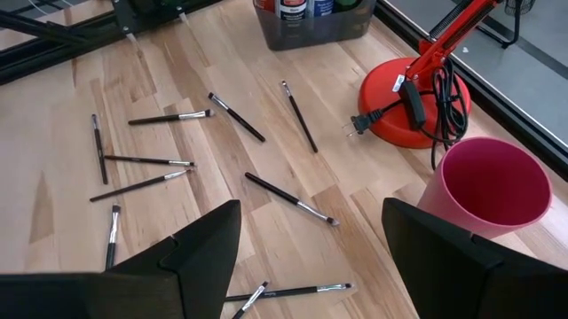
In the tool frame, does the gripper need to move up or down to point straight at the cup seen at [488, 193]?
down
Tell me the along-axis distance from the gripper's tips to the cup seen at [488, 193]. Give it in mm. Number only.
142
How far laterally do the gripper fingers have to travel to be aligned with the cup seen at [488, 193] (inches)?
6.9 right
